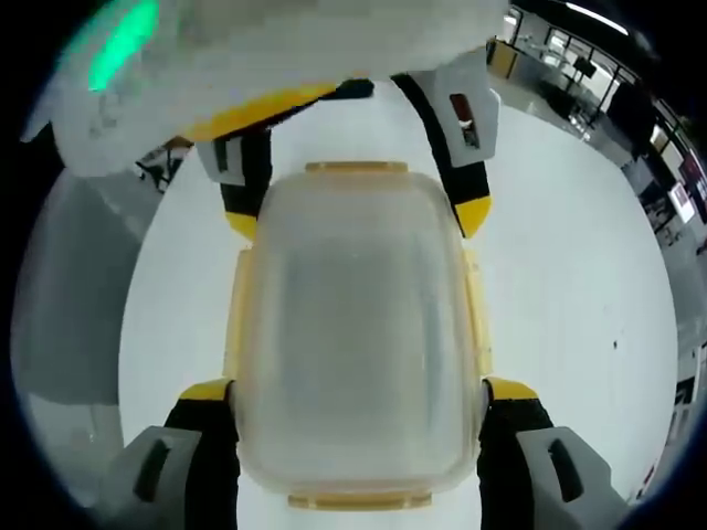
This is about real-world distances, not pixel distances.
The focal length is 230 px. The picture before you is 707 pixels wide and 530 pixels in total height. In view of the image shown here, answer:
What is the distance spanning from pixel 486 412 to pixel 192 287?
232 millimetres

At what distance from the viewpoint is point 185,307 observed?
16.9 centimetres

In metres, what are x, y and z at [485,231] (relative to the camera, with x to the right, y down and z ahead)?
(0.124, -0.039, 0.200)

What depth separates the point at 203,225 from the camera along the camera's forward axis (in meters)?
0.204

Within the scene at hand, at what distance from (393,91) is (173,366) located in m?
0.495

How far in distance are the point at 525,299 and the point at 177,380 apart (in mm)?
319

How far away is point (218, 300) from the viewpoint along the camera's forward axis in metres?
0.173

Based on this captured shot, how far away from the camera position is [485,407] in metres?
0.072

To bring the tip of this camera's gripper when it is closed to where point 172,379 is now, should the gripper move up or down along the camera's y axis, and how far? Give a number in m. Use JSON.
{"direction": "down", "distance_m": 0.040}

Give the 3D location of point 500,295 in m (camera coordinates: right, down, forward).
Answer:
(0.125, 0.020, 0.175)

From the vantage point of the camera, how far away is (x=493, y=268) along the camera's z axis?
0.606ft

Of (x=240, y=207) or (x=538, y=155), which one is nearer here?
(x=240, y=207)

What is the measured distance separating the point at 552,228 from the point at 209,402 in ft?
1.128

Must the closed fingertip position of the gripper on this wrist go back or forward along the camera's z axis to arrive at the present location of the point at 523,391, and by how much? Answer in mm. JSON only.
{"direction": "back", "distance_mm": 56}

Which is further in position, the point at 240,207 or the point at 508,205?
the point at 508,205

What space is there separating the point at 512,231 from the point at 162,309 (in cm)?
35.9

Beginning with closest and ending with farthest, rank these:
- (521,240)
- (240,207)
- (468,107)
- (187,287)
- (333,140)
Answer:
(468,107), (240,207), (187,287), (521,240), (333,140)

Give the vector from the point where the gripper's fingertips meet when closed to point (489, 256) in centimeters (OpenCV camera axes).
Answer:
(11.0, -6.9, 6.2)

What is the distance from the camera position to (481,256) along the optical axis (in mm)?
189

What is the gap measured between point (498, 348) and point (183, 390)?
0.266m

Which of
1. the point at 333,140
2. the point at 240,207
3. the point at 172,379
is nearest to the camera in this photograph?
the point at 240,207

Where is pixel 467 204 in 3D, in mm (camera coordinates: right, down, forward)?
(53, -32, 100)

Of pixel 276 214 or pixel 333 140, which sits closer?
pixel 276 214

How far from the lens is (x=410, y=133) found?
261mm

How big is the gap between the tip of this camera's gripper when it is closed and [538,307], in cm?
16.5

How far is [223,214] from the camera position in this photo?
0.208 metres

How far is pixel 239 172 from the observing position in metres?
0.093
